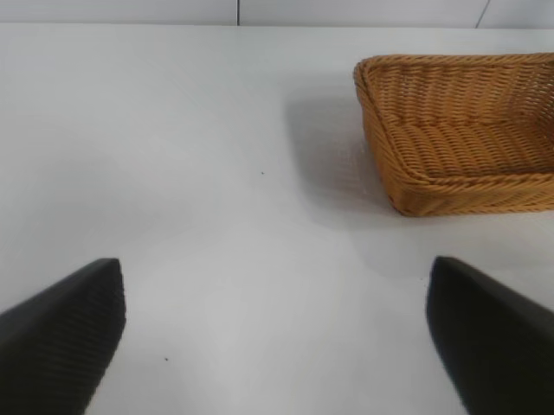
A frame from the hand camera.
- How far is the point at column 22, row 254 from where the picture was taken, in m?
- 0.410 meters
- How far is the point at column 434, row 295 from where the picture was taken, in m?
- 0.121 meters
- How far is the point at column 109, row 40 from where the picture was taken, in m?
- 0.623 meters
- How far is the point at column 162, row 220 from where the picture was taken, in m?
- 0.444 meters
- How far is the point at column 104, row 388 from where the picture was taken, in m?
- 0.348 meters
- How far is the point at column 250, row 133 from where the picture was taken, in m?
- 0.529 meters
